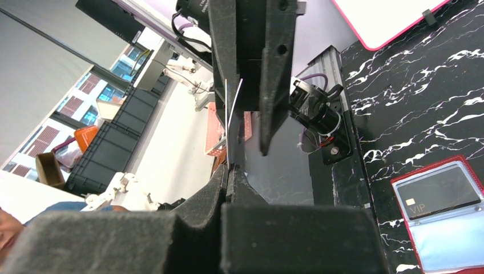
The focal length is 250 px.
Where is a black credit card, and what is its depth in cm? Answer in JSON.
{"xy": [439, 193], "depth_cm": 34.3}
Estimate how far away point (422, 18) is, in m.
0.51
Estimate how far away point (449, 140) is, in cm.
37.8
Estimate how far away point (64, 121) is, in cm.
240.7
